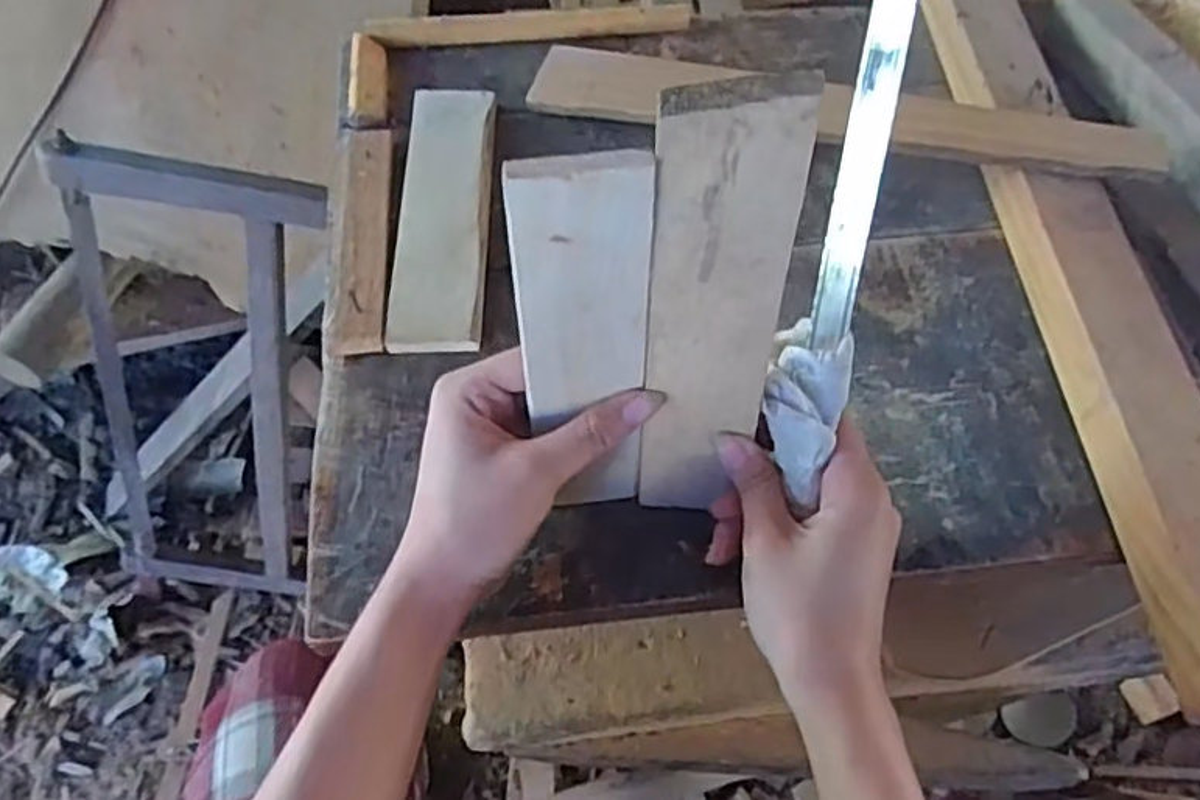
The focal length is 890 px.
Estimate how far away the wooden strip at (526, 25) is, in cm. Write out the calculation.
Edge pixels: (364, 33), (691, 19)
Physical span ≈ 22.3 cm
Span in pixels = √((691 - 364)² + (33 - 19)²) = 327 px
Distance from the camera = focal length × physical span / span in pixels = 890 × 22.3 / 327 = 60.7 cm
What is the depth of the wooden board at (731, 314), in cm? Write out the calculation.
Edge pixels: (744, 75), (680, 507)
Physical span ≈ 16.9 cm
Span in pixels = √((744 - 680)² + (507 - 75)²) = 437 px
Distance from the camera = focal length × physical span / span in pixels = 890 × 16.9 / 437 = 34.4 cm
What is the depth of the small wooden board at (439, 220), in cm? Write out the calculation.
Edge pixels: (450, 89), (432, 353)
Physical span ≈ 15.4 cm
Span in pixels = √((450 - 432)² + (353 - 89)²) = 265 px
Distance from the camera = focal length × physical span / span in pixels = 890 × 15.4 / 265 = 51.7 cm
